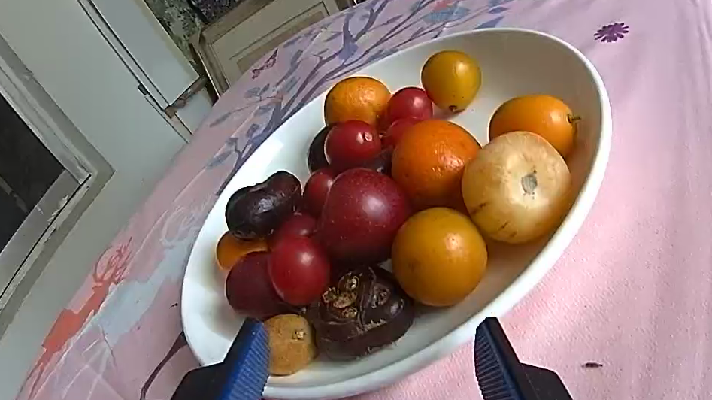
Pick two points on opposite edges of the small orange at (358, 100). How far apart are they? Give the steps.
Physical span ~ 4.0 cm
Opposite edges: (325, 98), (387, 103)
Span in the image = sqrt((387 - 325)**2 + (103 - 98)**2) = 62 px
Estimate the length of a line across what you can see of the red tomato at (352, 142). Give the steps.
Physical span ~ 3.0 cm
Opposite edges: (325, 152), (377, 134)
Span in the image = sqrt((377 - 325)**2 + (152 - 134)**2) = 55 px
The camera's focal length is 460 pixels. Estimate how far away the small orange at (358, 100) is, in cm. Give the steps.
Distance from the camera = focal length * physical span / span in the image = 460 * 4.0 / 62 = 29.7 cm
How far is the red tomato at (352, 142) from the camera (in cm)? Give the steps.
Distance from the camera = focal length * physical span / span in the image = 460 * 3.0 / 55 = 25.1 cm
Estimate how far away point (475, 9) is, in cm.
42.4
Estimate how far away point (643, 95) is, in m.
0.211
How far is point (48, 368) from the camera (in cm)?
36.8
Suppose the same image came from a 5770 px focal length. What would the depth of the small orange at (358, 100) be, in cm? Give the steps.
Distance from the camera = focal length * physical span / span in the image = 5770 * 4.0 / 62 = 372.3 cm
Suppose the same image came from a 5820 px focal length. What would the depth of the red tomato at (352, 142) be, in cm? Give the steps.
Distance from the camera = focal length * physical span / span in the image = 5820 * 3.0 / 55 = 317.5 cm
